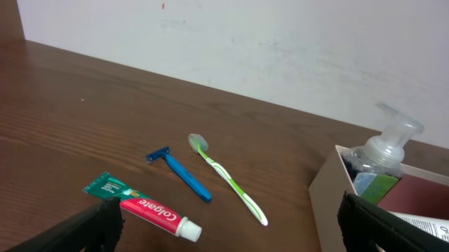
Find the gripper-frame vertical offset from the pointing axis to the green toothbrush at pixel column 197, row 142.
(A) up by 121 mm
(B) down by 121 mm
(B) down by 121 mm

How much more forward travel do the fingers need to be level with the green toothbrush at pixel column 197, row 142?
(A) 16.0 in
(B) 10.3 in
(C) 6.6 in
(B) 10.3 in

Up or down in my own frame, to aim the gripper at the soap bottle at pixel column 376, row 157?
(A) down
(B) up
(A) down

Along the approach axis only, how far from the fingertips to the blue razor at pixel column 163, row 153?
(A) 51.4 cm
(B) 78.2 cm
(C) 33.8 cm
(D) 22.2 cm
(D) 22.2 cm

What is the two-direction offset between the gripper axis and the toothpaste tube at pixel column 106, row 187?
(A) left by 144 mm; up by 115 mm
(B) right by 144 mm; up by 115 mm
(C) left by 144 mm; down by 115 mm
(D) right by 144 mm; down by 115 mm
(C) left by 144 mm; down by 115 mm

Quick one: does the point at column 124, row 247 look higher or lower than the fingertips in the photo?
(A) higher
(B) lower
(B) lower

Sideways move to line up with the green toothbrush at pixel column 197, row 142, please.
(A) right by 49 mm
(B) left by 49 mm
(B) left by 49 mm

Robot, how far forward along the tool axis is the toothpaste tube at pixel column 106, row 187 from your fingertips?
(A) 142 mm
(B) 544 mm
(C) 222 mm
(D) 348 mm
(A) 142 mm

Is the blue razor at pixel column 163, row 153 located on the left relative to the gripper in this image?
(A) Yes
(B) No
(A) Yes

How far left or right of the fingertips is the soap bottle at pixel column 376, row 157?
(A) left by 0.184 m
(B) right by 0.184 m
(B) right by 0.184 m

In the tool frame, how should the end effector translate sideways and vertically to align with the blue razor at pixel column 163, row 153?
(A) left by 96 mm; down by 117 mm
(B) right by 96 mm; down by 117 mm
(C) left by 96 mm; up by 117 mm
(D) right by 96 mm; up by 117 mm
(A) left by 96 mm; down by 117 mm

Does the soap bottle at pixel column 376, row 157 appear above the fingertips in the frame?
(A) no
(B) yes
(B) yes

